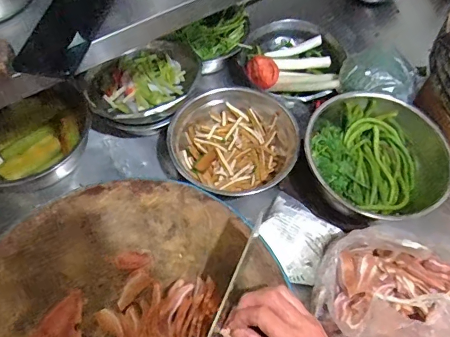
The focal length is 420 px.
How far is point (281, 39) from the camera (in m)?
0.814
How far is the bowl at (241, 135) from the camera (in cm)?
73.5
